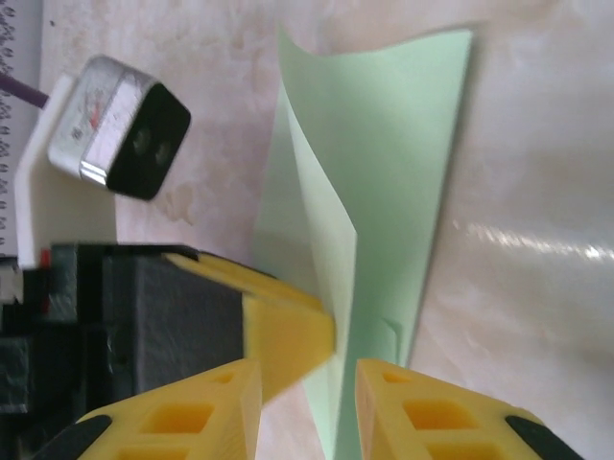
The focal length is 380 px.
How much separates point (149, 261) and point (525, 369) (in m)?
0.114

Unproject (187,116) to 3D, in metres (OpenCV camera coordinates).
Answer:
(-0.043, -0.043, 0.136)

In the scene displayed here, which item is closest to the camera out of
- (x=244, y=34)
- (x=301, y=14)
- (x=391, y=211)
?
(x=391, y=211)

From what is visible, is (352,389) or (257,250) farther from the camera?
(257,250)

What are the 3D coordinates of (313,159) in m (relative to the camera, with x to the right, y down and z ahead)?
(0.003, -0.032, 0.164)

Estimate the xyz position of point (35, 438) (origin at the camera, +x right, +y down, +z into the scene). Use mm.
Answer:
(-69, 52, 94)

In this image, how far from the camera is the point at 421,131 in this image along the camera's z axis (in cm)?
13.1

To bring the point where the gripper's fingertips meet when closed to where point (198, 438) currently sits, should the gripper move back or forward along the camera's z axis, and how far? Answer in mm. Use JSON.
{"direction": "back", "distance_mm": 36}

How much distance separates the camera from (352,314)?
0.150 meters

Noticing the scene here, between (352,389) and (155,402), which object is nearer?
(155,402)

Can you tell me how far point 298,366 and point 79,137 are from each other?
0.101 m

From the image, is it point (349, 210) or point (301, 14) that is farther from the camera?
point (301, 14)

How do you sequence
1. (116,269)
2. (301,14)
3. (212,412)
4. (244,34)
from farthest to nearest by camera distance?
(244,34) → (301,14) → (116,269) → (212,412)

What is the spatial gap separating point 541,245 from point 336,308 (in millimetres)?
74

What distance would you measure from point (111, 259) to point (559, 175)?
0.130 metres

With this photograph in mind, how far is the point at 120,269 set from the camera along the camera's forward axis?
11.1 centimetres

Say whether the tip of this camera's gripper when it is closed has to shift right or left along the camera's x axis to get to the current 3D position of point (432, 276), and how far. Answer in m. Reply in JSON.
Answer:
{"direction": "right", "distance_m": 0.041}

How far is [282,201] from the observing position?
18.0cm

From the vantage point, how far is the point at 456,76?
4.82 inches

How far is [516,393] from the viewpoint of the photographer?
0.356ft

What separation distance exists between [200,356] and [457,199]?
9.2 centimetres

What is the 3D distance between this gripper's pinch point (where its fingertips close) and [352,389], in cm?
6.3

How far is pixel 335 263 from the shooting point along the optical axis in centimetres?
14.8

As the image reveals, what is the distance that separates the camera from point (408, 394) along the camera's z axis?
0.071 m

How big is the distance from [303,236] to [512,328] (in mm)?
90

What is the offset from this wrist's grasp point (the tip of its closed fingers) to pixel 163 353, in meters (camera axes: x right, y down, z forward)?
(-0.041, -0.002, 0.012)

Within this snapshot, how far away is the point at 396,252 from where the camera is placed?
0.137 m
